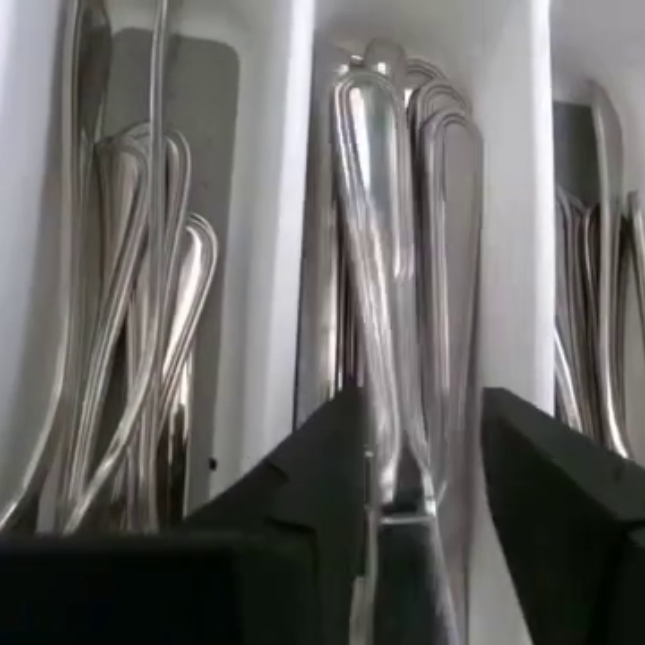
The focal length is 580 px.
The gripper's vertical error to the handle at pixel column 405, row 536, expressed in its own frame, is 0.043 meters down.
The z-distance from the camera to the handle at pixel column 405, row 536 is 0.141 meters.
